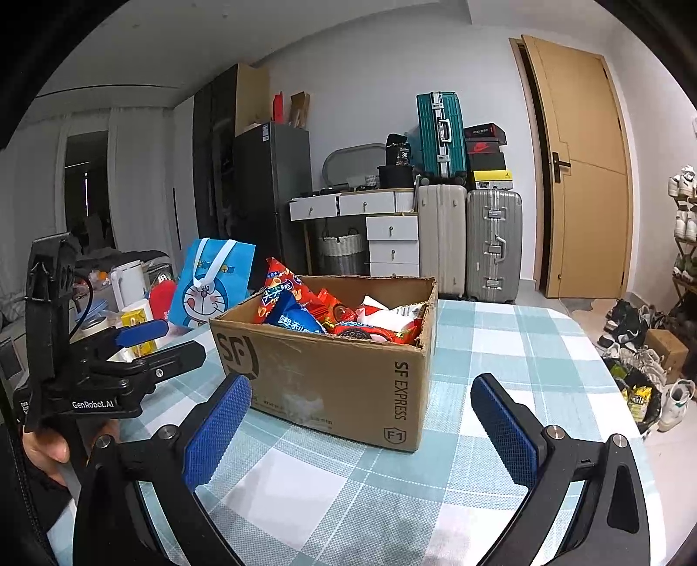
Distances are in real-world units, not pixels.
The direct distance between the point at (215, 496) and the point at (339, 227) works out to 2.6 m.
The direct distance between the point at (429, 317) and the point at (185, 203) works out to 4.3 m.
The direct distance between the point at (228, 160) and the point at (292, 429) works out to 3.4 m.
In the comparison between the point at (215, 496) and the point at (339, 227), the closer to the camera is the point at (215, 496).
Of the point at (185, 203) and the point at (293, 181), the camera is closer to the point at (293, 181).
